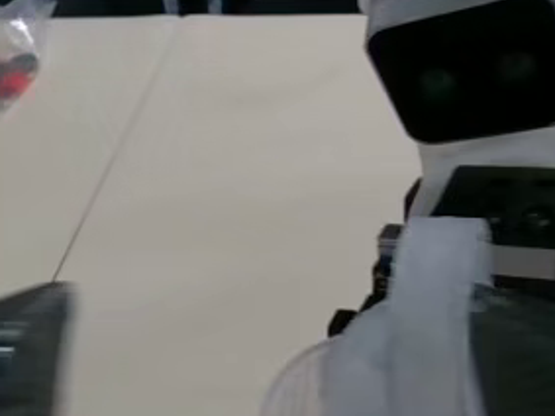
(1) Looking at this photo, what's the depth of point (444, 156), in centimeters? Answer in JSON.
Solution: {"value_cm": 20}
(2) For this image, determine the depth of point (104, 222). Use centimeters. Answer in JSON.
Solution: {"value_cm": 50}
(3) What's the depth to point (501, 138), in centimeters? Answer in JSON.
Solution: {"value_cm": 19}
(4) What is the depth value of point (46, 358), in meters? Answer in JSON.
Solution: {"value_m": 0.09}
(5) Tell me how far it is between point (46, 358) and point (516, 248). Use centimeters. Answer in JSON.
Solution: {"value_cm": 11}
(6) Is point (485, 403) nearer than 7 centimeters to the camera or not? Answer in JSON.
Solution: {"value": false}
